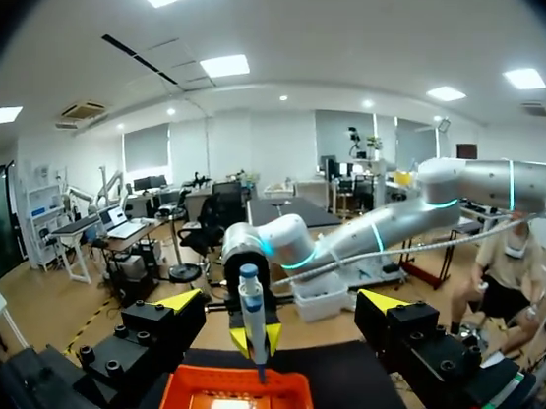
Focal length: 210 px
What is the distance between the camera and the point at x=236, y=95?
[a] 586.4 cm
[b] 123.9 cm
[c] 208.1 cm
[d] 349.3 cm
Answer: d
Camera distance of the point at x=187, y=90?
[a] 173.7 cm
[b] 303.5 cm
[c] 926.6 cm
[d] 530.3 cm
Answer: b
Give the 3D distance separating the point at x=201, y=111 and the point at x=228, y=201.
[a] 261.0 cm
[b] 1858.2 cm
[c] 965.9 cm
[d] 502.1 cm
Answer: a
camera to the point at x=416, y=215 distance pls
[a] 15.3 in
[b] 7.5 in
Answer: a
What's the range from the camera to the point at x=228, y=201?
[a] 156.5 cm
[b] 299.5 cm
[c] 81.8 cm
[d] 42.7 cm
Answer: b
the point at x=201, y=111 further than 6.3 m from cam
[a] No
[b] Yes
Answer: a
